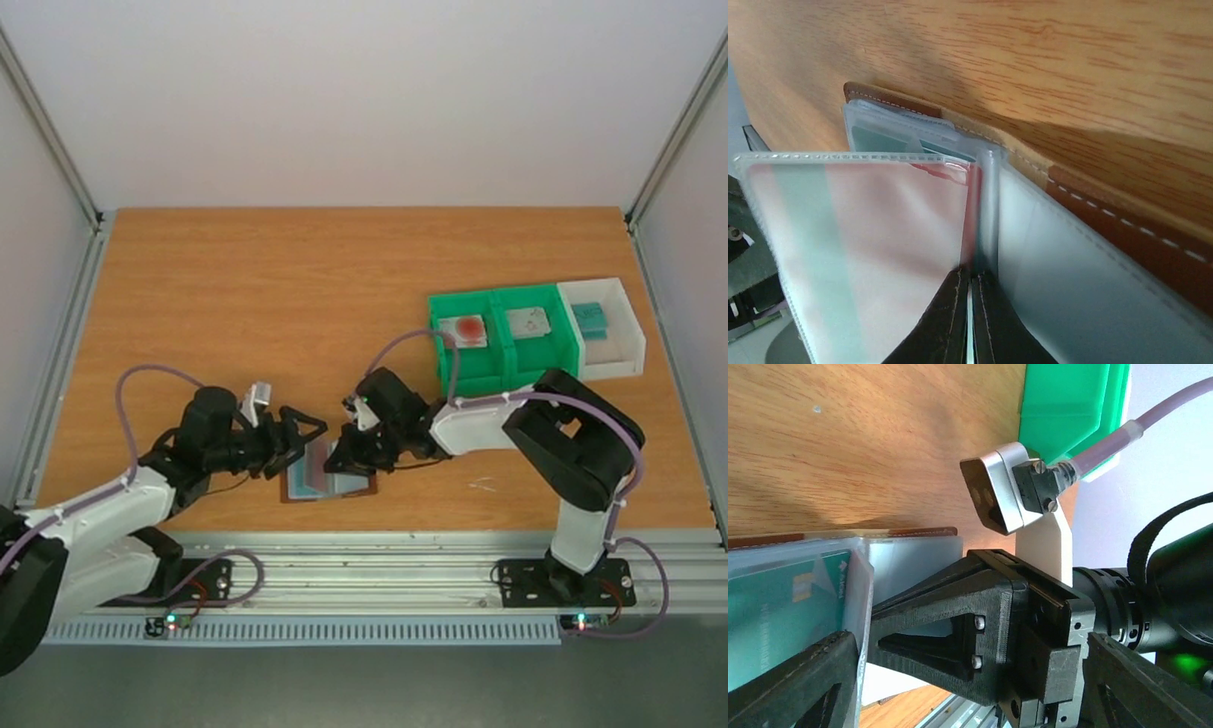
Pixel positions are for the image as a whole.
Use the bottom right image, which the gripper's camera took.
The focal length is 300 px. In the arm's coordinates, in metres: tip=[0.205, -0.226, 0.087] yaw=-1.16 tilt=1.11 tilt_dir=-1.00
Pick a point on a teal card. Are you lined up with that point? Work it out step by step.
Teal card: pixel (781, 614)
Spot straight below the gripper: (850, 608)
Gap right in the picture ≈ -0.017 m
Gap up in the picture ≈ 0.000 m
Picture right, in the arm's axes = (cos(yaw), sin(yaw)) = (cos(-1.16), sin(-1.16)) = (0.399, -0.917)
Picture up, in the arm's axes = (-sin(yaw), cos(yaw)) = (0.917, 0.399)
Move = gap right × picture right + gap up × picture up = -0.017 × (0.399, -0.917) + 0.000 × (0.917, 0.399) = (-0.007, 0.016) m
New position = tip + move = (0.205, -0.226) + (-0.007, 0.016) = (0.198, -0.210) m
Length of the move = √((-0.007)² + 0.016²) = 0.017 m
Lined up (within 0.02 m)? 0.017 < 0.02, so yes
